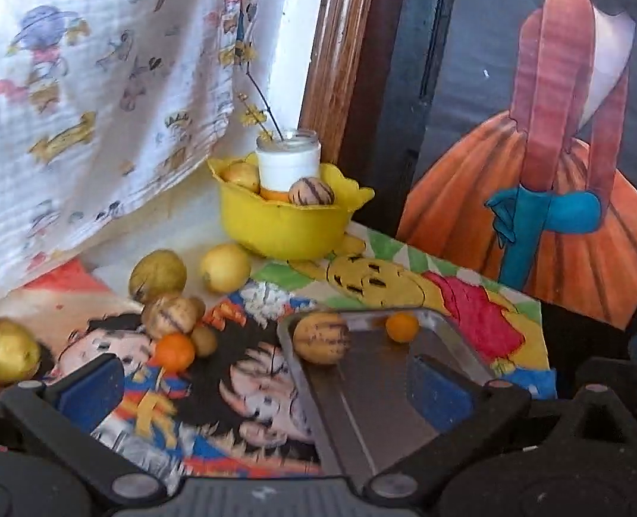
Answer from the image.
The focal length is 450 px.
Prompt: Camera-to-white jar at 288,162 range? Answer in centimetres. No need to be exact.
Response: 52

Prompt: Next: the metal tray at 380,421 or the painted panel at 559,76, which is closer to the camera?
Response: metal tray

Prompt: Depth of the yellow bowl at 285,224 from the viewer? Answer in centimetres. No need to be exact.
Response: 52

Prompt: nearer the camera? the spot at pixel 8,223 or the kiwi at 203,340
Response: spot at pixel 8,223

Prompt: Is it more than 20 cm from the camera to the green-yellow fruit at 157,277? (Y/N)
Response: Y.

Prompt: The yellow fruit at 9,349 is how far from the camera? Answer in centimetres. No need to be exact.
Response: 26

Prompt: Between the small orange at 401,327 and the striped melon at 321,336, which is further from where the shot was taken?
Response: small orange

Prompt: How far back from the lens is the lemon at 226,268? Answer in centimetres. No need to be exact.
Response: 46

